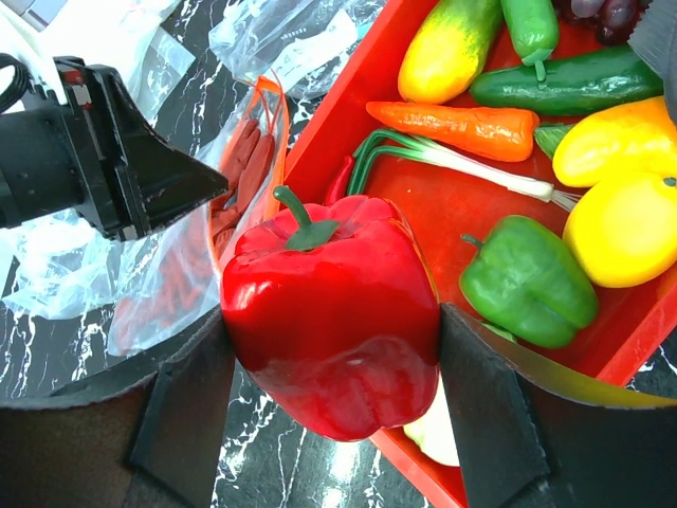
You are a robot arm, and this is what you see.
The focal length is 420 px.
Do you know how wide the red pepper at [330, 304] is? Roughly is fine. roughly 68 mm
please estimate depth for the red pepper at [330, 304]
Roughly is fine. roughly 119 mm
